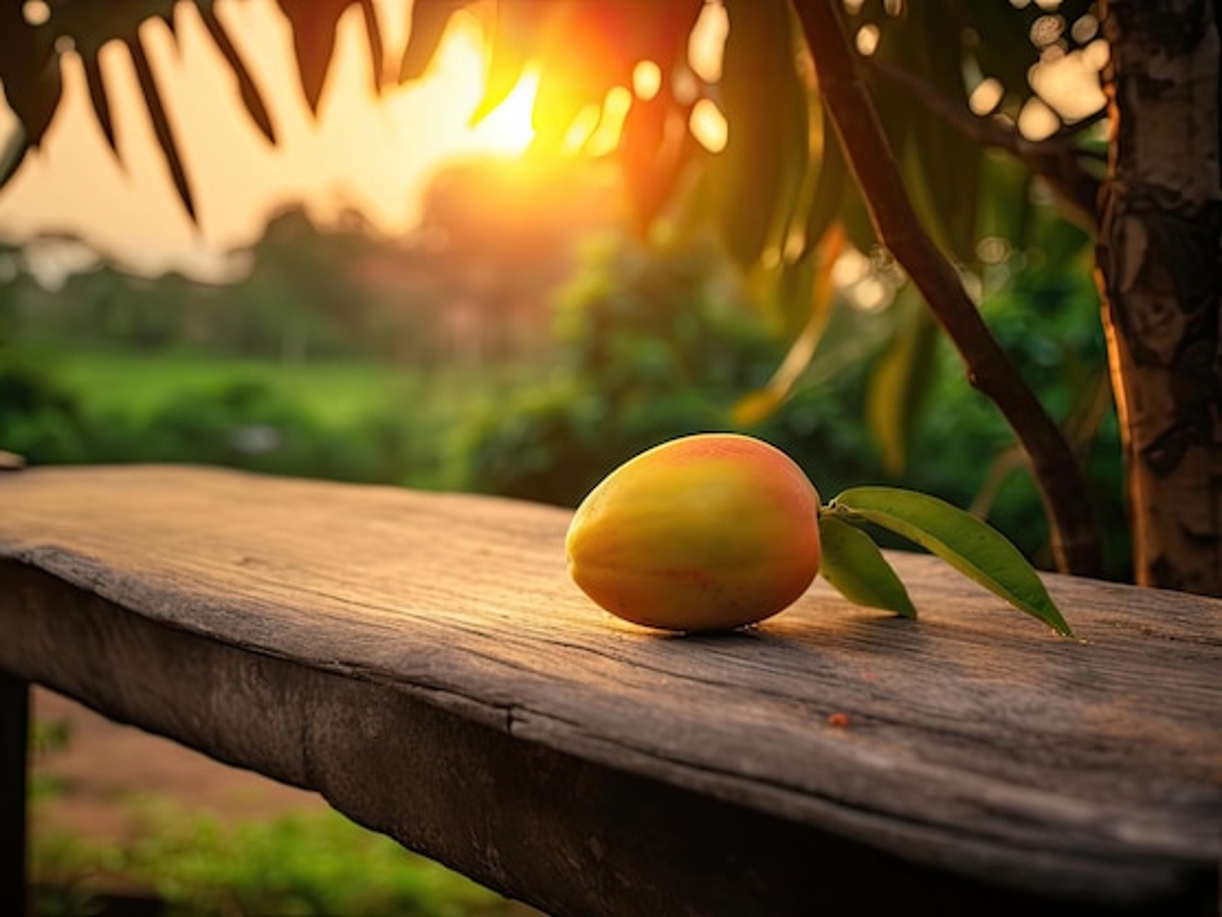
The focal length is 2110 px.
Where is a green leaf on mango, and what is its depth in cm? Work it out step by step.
Location: (957, 544)
Edges: (851, 489), (1073, 634)
Size in the image = sqrt((1073 - 851)^2 + (634 - 489)^2) = 265 px
Physical size ≈ 11.6 cm
Depth = focal length * physical size / size in the image = 2110 * 11.6 / 265 = 92.4 cm
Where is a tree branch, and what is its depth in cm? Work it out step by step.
Location: (1007, 141)
Edges: (864, 60), (1095, 199)
Size in the image = sqrt((1095 - 864)^2 + (199 - 60)^2) = 270 px
Physical size ≈ 17.0 cm
Depth = focal length * physical size / size in the image = 2110 * 17.0 / 270 = 132.9 cm
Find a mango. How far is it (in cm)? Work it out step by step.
Location: (697, 535)
Edges: (568, 557), (818, 513)
Size in the image = sqrt((818 - 568)^2 + (557 - 513)^2) = 254 px
Physical size ≈ 10.8 cm
Depth = focal length * physical size / size in the image = 2110 * 10.8 / 254 = 89.7 cm
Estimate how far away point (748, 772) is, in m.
0.733
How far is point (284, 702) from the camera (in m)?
0.958
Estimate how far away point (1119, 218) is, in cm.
118.2
